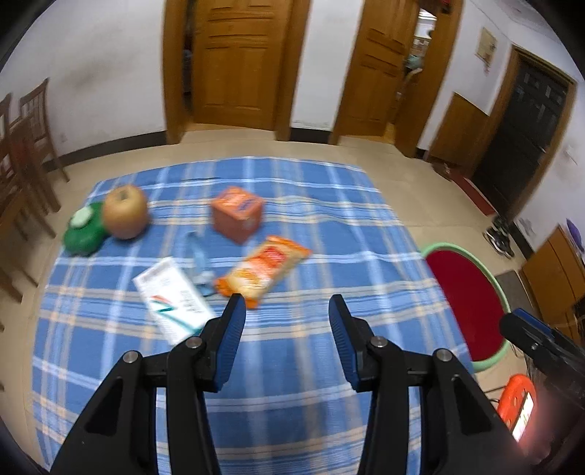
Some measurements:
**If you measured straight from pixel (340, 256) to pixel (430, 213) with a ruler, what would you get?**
146.7 cm

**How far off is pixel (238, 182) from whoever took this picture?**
33.9 cm

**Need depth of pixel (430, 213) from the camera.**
137.7 cm

